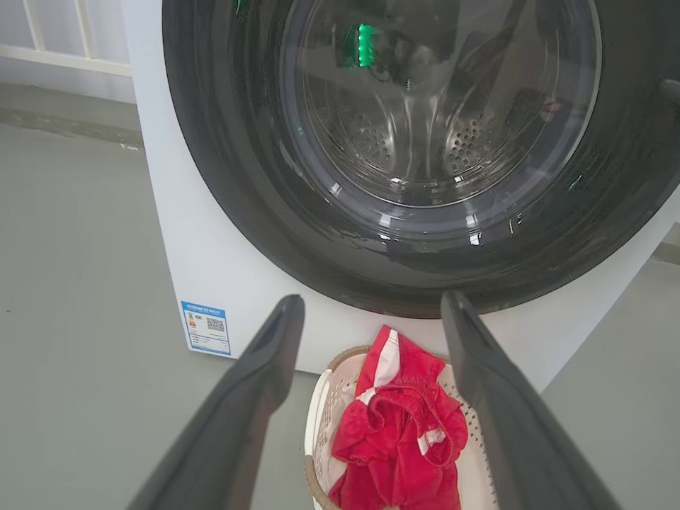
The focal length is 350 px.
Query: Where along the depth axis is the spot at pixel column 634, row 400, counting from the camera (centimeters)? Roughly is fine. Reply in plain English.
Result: The spot at pixel column 634, row 400 is at a depth of 72 cm.
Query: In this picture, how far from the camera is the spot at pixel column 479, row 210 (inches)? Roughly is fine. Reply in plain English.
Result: Along the camera's viewing axis, the spot at pixel column 479, row 210 is 17 in out.
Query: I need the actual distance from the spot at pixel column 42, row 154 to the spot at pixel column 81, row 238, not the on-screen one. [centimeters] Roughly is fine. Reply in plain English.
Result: The distance separating the spot at pixel column 42, row 154 and the spot at pixel column 81, row 238 is roughly 49 cm.
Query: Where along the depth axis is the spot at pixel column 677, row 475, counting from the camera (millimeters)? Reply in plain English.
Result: The spot at pixel column 677, row 475 is at a depth of 576 mm.
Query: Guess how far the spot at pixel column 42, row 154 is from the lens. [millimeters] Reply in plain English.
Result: Along the camera's viewing axis, the spot at pixel column 42, row 154 is 1112 mm out.
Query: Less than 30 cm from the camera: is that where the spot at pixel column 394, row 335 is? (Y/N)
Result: N
